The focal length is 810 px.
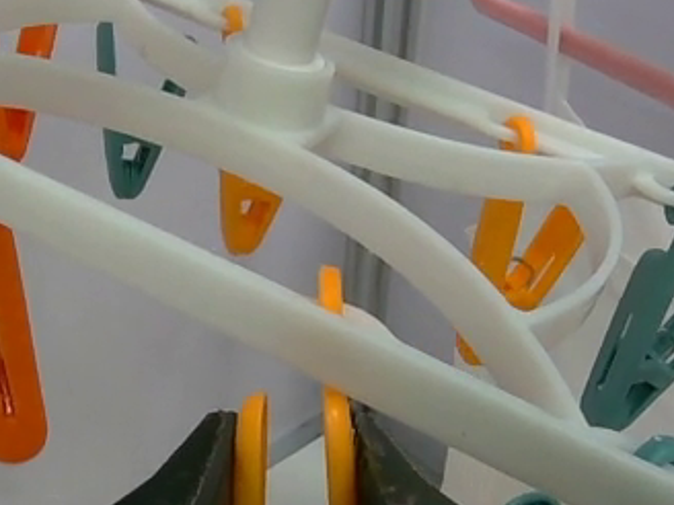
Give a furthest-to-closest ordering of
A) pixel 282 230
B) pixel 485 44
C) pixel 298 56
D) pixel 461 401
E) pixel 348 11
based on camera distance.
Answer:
1. pixel 282 230
2. pixel 348 11
3. pixel 485 44
4. pixel 298 56
5. pixel 461 401

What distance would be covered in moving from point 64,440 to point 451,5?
424mm

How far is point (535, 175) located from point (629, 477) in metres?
0.090

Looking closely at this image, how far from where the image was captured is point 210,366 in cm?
66.0

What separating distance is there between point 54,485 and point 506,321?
53.3 cm

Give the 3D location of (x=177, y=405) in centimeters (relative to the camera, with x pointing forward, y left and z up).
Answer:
(65.1, 13.2, -12.7)

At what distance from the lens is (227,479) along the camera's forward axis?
0.385 feet

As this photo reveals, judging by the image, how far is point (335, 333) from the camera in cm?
12.0

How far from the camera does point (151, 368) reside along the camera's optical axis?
613mm

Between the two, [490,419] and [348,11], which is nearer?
[490,419]

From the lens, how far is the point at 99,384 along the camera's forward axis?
1.904ft

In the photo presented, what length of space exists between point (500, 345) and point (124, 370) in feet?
1.625

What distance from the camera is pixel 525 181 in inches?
7.58

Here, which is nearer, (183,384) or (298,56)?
(298,56)

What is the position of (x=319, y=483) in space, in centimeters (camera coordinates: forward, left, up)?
(71.4, 1.6, -21.0)

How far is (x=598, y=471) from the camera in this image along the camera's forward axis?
0.119 m

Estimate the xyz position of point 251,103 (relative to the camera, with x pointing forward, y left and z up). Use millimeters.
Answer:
(162, 17, 29)

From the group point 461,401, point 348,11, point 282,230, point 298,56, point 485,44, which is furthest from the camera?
point 282,230

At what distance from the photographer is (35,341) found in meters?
0.526

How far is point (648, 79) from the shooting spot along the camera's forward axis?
365mm

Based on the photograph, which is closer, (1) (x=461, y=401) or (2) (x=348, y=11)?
(1) (x=461, y=401)

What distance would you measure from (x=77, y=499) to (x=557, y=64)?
1.541ft
